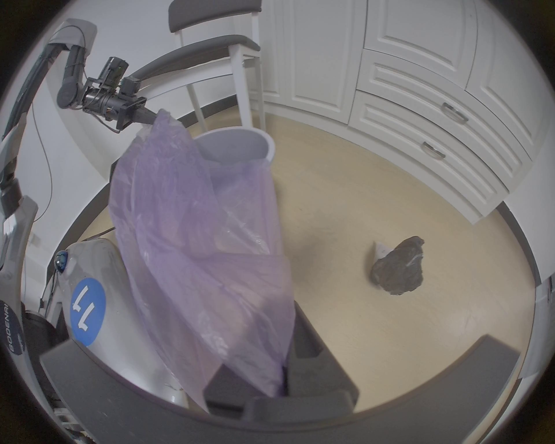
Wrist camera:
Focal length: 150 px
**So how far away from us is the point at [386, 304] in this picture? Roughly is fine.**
0.30 metres.

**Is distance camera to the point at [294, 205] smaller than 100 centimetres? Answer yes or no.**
Yes.

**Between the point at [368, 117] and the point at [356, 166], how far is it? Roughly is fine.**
0.24 metres.

